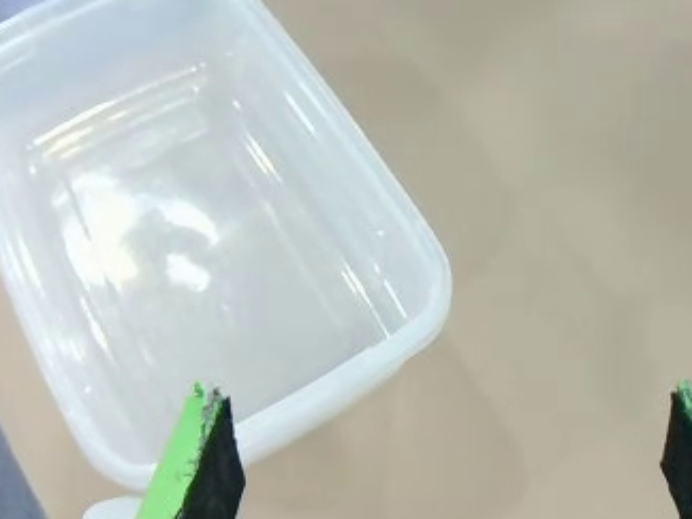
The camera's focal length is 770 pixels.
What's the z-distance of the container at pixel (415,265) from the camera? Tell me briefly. Maybe 409 millimetres.
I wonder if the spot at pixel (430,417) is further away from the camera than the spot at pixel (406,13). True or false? false
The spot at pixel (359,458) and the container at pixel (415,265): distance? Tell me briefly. Best guess: 134 millimetres.
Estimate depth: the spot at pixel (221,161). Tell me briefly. Depth: 565 millimetres.
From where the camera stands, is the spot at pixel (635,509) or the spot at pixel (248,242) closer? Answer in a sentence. It's the spot at pixel (635,509).
